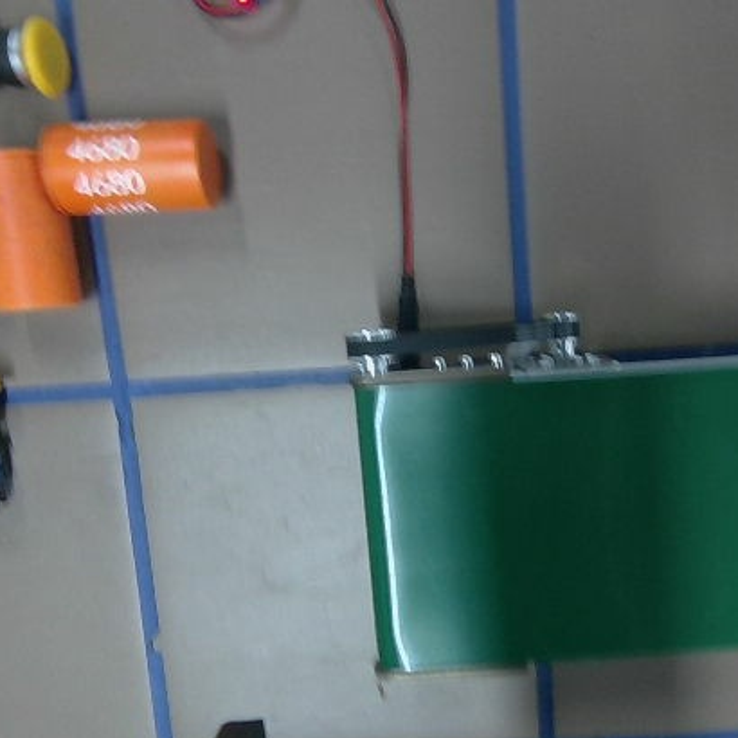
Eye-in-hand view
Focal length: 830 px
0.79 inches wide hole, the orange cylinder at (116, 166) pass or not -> No
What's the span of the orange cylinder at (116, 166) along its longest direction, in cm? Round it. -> 9 centimetres
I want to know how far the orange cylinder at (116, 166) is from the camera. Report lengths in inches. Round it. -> 16 inches
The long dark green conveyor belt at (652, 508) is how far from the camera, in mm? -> 402 millimetres
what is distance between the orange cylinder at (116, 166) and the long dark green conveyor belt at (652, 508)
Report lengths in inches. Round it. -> 12 inches
